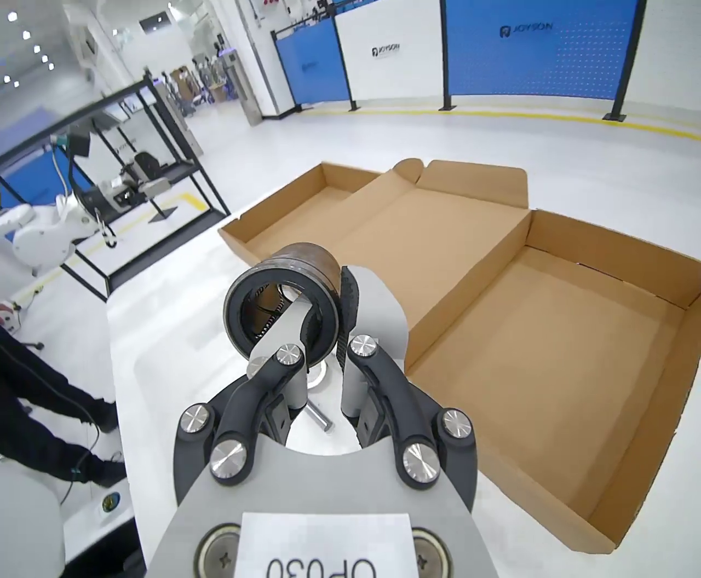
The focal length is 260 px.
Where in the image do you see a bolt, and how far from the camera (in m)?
(317, 417), 0.315 m

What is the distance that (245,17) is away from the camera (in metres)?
3.211

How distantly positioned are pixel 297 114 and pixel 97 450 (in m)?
4.563

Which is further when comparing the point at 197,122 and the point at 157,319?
the point at 197,122

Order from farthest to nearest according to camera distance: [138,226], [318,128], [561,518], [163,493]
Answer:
[318,128], [138,226], [163,493], [561,518]

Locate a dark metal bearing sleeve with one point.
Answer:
(282, 300)

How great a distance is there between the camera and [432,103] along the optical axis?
2793 mm

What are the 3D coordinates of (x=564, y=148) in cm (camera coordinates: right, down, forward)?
(158.0, -93.3, 170.8)

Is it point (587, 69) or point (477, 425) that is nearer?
point (477, 425)

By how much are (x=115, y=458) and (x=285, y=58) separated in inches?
181.45

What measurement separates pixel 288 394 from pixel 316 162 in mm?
2782

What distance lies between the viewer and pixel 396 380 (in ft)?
0.255

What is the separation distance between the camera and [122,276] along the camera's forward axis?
1279 millimetres

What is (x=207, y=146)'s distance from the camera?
4.139 meters

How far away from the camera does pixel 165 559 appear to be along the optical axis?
0.143ft

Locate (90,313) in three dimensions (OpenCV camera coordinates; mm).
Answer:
(-1829, 238, 1872)

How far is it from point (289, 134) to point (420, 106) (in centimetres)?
168.5

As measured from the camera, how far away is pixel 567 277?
0.350 meters

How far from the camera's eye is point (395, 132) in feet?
8.612
